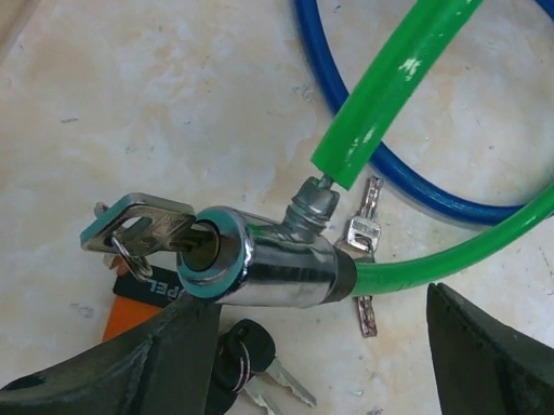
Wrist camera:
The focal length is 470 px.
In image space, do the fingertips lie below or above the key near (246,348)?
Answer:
Above
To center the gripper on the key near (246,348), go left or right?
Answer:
Left
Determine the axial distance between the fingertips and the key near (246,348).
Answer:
15 millimetres
